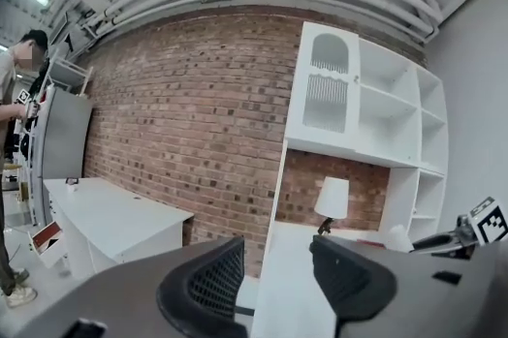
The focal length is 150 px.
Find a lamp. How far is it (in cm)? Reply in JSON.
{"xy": [332, 204], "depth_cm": 61.2}
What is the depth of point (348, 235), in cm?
79.3
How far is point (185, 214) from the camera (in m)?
0.850
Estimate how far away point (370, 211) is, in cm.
87.7
